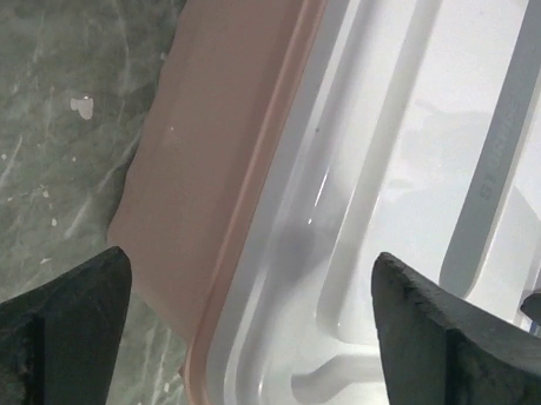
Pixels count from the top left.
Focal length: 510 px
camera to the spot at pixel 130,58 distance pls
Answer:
Looks like 27.0 cm.
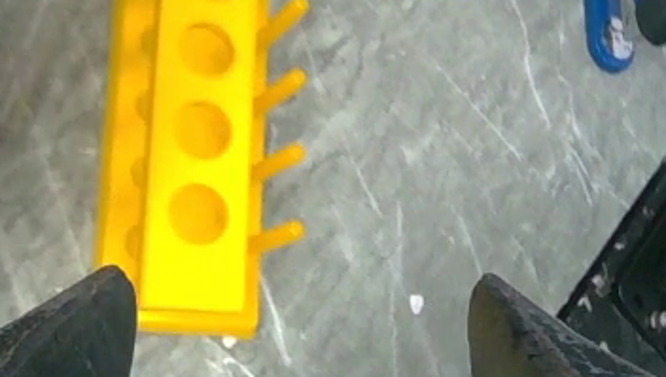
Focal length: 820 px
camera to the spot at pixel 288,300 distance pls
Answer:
Looks like 40.4 cm.
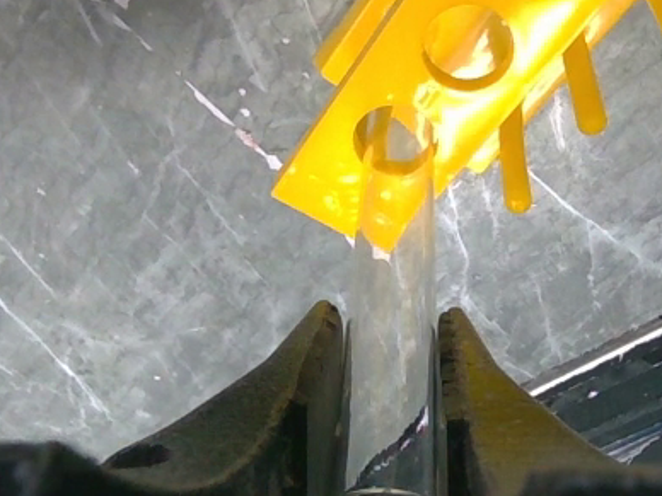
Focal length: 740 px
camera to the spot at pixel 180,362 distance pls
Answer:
Looks like 39.8 cm.
